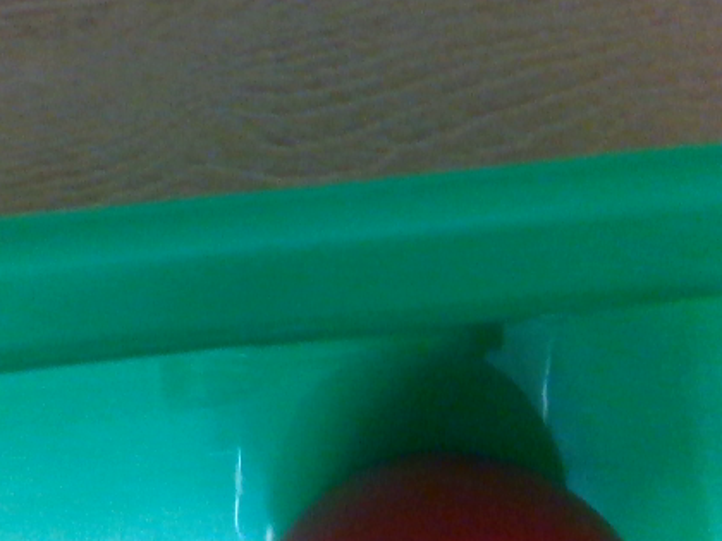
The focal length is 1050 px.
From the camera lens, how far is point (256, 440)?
8.78 inches

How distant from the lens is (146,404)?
0.221 metres

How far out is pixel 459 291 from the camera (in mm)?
92

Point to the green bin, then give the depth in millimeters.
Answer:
(322, 246), 91 millimeters

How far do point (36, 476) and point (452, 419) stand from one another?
89 millimetres

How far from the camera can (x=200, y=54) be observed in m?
0.214

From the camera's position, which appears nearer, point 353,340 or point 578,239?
point 578,239

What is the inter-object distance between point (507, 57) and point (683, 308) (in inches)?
2.50

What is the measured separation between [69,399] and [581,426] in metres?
0.108

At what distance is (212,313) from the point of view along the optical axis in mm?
90

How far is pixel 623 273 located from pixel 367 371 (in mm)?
133

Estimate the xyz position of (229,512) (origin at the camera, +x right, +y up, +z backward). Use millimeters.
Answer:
(-28, -52, -226)

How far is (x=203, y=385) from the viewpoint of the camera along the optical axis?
22.1 cm

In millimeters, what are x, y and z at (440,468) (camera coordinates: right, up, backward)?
(14, -36, -192)

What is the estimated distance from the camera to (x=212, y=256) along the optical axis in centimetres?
9.0

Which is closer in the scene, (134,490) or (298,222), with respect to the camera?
(298,222)

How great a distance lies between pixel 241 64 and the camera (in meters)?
0.215
